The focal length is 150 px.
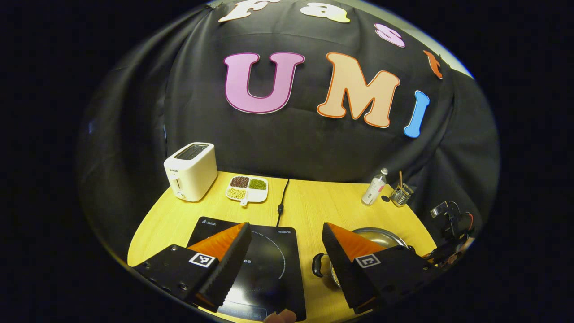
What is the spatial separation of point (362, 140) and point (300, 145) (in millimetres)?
267

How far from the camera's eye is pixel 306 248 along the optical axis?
12.74 inches

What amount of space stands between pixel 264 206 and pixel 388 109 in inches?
25.47

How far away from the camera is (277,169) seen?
0.618 m

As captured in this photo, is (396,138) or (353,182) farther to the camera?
(353,182)

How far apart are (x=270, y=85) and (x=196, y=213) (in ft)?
1.788

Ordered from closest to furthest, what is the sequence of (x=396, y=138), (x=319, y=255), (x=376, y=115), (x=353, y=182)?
(x=319, y=255) < (x=376, y=115) < (x=396, y=138) < (x=353, y=182)

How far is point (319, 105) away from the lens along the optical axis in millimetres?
455

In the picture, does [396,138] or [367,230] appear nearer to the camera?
[367,230]

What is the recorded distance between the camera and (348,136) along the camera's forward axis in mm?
526

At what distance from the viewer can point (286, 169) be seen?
2.033 ft

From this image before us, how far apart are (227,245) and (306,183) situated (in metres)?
0.548

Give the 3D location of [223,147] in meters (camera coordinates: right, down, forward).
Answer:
(-0.268, -0.080, 0.558)

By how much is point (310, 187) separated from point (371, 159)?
33.1 cm

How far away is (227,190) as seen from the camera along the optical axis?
48.6cm

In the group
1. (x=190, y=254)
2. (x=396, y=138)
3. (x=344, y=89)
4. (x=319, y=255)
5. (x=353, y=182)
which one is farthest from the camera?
(x=353, y=182)

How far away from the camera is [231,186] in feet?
1.665

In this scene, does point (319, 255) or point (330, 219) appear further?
point (330, 219)

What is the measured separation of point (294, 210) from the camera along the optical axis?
463 mm

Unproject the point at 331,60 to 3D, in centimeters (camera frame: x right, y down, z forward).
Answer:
(15.0, -40.1, 35.0)

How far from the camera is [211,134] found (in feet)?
1.723

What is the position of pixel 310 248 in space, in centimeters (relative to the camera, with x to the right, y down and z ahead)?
(6.5, 26.2, 32.6)

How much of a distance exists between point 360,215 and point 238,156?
1.840ft
